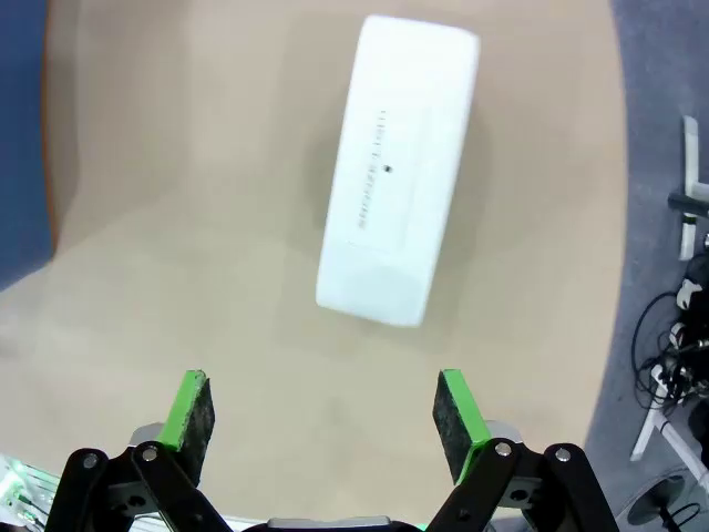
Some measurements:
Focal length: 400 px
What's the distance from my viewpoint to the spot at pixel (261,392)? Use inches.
11

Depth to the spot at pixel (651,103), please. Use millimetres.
738

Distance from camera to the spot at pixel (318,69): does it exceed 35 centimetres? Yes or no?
No.

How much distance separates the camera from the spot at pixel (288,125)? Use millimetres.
219

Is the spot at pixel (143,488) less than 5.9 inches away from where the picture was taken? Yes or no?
Yes.

